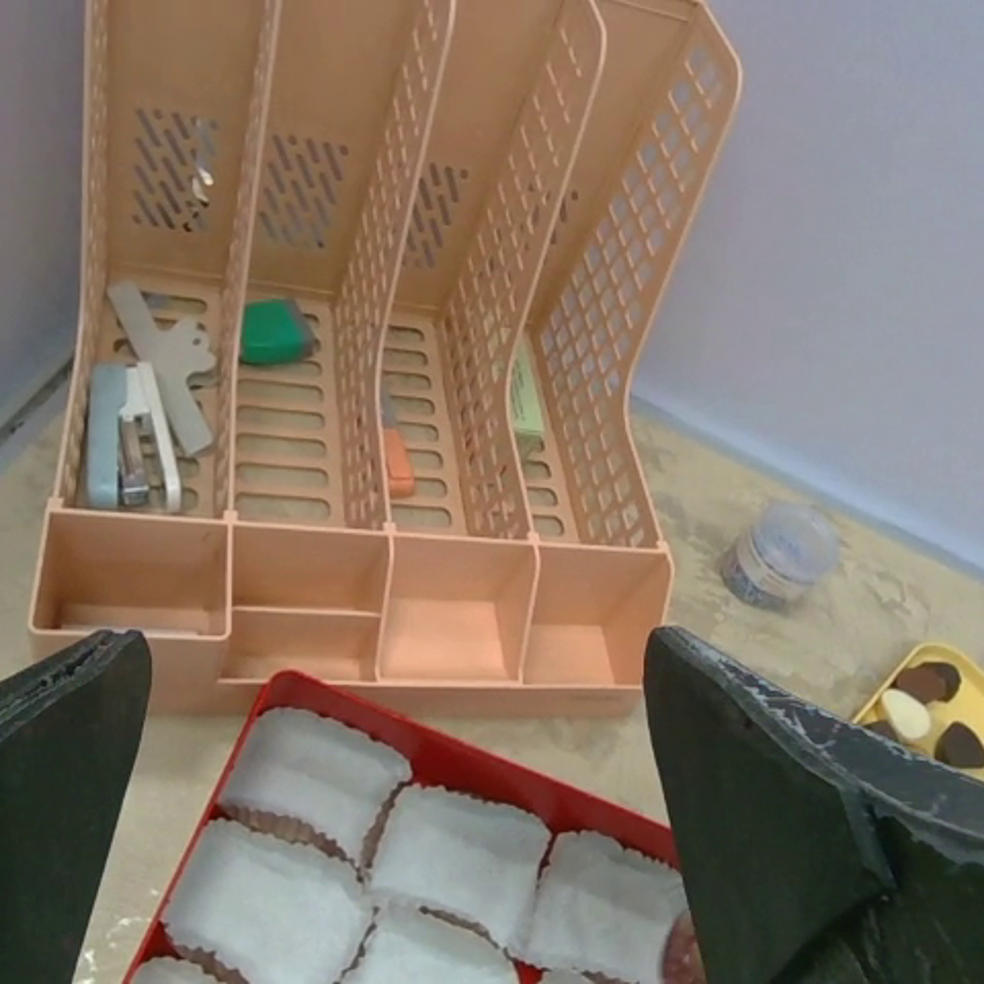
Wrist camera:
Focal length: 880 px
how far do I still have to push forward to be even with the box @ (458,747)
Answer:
120 mm.
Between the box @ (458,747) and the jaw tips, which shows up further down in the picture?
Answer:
The box @ (458,747) is further down in the picture.
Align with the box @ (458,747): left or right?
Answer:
From what I can see, right.
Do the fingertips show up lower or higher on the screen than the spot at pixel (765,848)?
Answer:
In the image, the fingertips appear higher than the spot at pixel (765,848).
